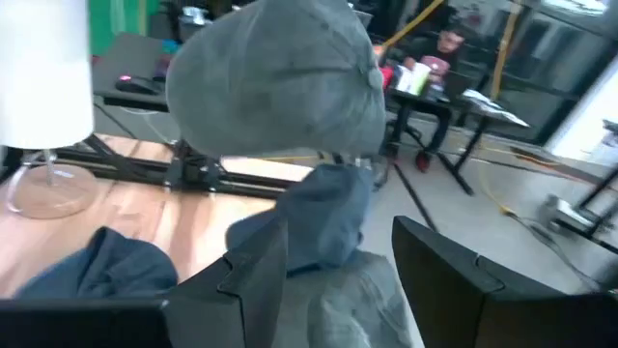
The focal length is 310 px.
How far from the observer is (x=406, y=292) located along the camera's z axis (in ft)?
0.308

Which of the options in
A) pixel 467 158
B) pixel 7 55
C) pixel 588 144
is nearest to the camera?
pixel 7 55

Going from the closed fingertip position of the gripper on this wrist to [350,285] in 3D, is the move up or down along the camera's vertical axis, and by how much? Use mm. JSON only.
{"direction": "down", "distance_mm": 117}

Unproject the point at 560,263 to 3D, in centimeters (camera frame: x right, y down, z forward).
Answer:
(203.8, 74.1, 257.3)

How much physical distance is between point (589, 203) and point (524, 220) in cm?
78.3

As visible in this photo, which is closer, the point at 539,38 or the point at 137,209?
the point at 137,209

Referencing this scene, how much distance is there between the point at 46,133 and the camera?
526 mm

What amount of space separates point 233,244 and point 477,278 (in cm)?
44.3

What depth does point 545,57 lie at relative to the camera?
396.7cm

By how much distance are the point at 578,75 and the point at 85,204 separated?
555.1 cm

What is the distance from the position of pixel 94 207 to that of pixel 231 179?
316 mm

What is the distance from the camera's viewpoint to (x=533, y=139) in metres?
4.751

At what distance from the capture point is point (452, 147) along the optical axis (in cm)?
363.9

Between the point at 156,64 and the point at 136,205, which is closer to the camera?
the point at 136,205

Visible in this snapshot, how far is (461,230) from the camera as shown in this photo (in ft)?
8.388

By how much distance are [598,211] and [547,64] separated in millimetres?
2048

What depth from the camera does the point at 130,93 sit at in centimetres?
99.4

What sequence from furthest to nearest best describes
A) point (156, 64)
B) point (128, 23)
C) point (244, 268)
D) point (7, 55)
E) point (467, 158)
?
1. point (467, 158)
2. point (128, 23)
3. point (156, 64)
4. point (7, 55)
5. point (244, 268)

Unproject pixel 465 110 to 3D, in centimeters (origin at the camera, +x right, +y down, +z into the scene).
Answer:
(131.2, -55.1, 270.9)

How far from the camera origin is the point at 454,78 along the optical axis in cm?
268.3

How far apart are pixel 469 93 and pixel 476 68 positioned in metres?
0.895

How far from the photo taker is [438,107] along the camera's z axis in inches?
111.69

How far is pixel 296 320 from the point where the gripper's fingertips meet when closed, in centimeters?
30.3

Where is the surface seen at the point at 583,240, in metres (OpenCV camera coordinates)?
(2.534, 0.623, 2.922)

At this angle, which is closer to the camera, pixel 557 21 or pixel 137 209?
pixel 137 209

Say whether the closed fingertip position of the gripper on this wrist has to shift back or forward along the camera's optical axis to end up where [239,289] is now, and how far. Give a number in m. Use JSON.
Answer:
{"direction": "back", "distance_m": 0.049}

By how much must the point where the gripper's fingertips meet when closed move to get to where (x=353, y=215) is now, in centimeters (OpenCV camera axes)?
(4.3, 3.7, 31.8)
